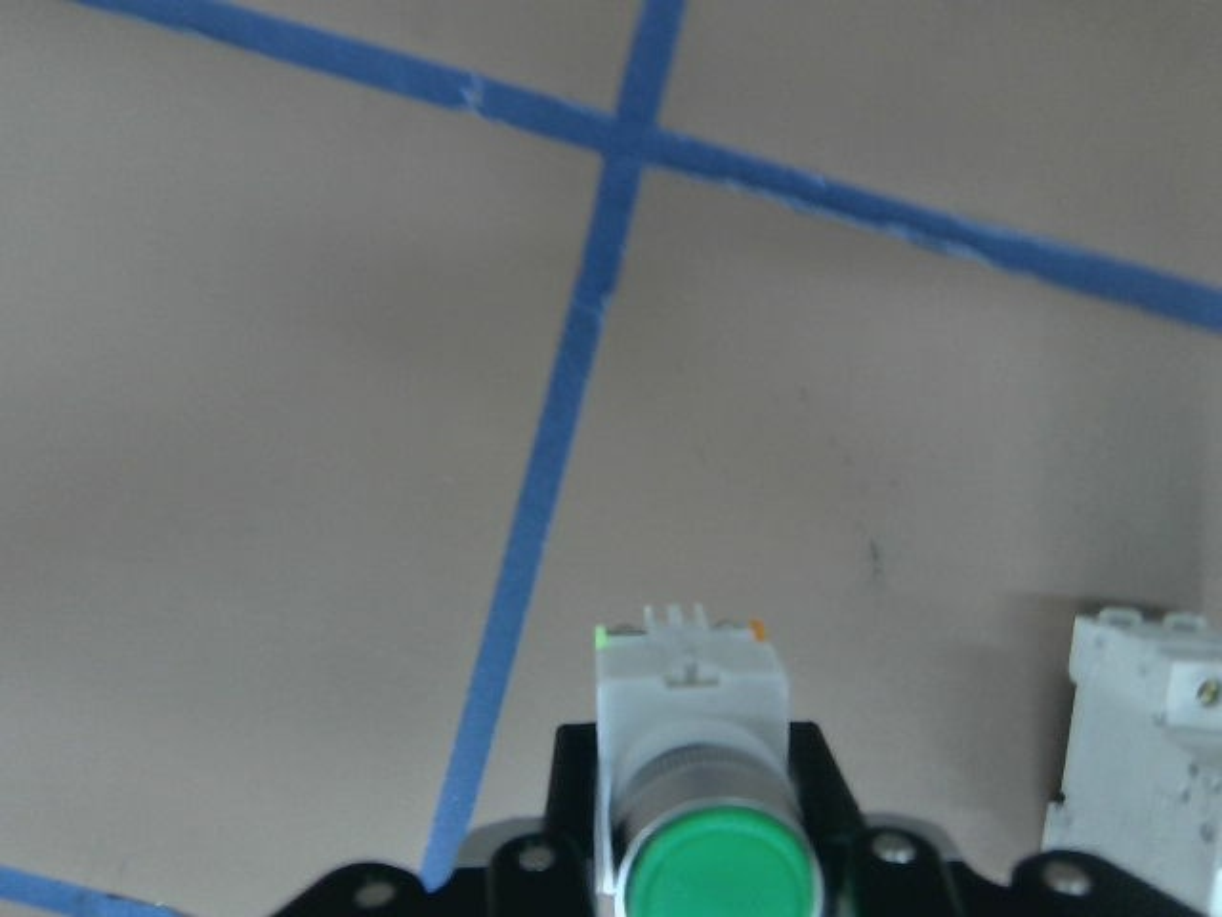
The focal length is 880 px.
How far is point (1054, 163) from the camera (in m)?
0.224
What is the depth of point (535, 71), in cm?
22.0
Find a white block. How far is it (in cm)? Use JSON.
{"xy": [1138, 736], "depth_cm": 20.7}
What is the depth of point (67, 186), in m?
0.222
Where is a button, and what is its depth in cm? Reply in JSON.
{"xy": [692, 694], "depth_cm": 14.3}
